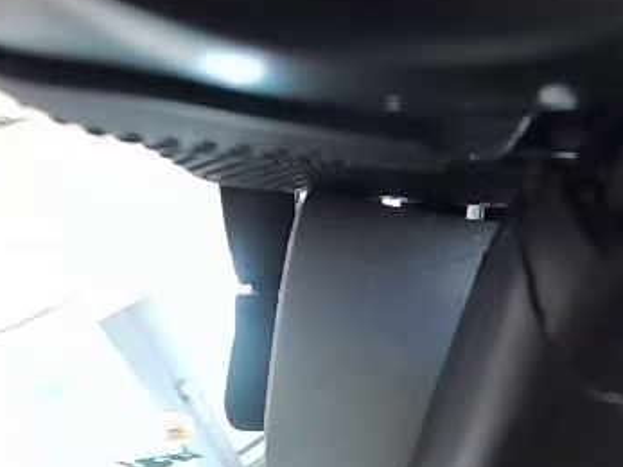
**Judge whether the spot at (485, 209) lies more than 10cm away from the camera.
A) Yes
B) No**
B

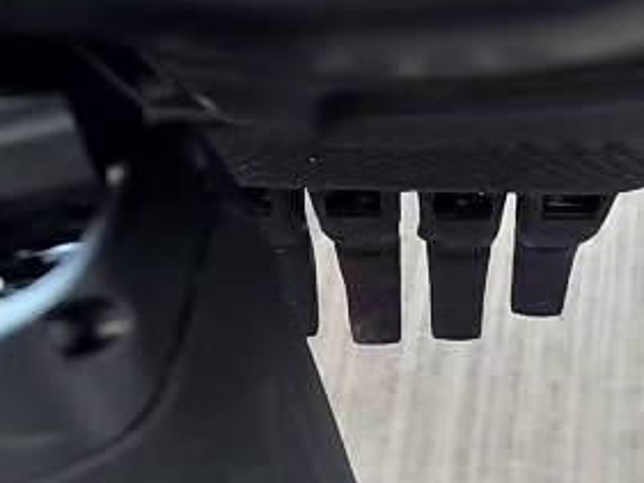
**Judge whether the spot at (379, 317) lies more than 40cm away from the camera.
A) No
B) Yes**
A

